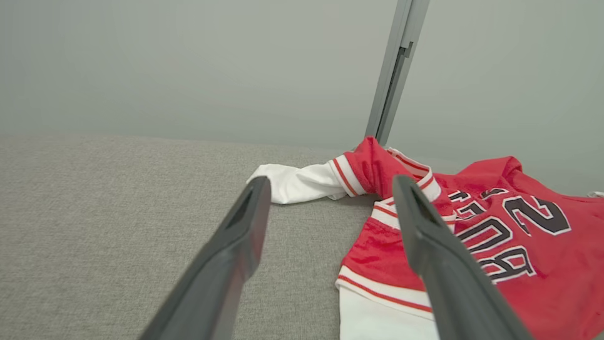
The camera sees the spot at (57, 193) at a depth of 298 millimeters.
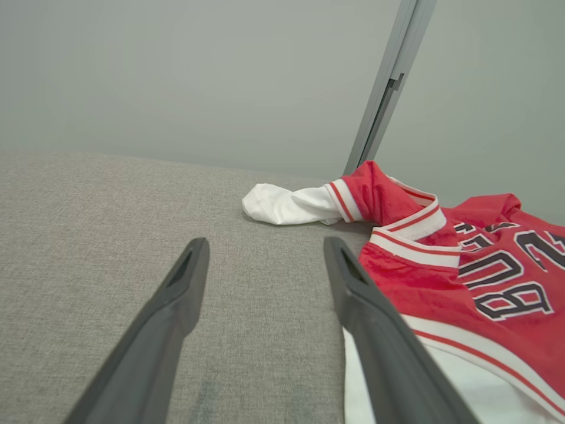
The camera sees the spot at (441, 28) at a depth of 582 millimeters.
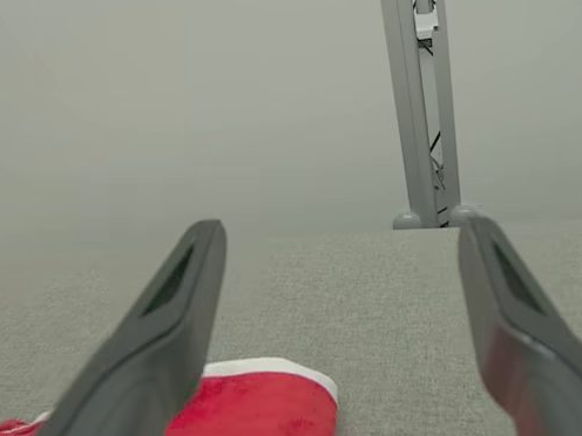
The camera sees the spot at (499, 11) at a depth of 609 millimeters.
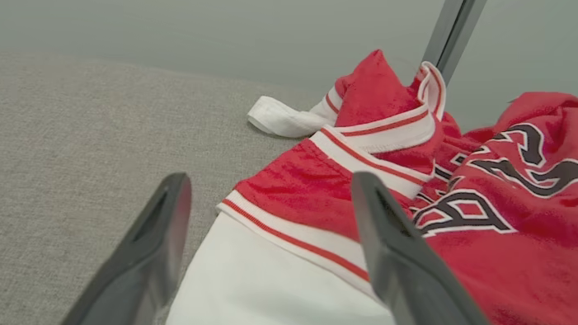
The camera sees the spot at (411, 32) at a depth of 668 millimeters.
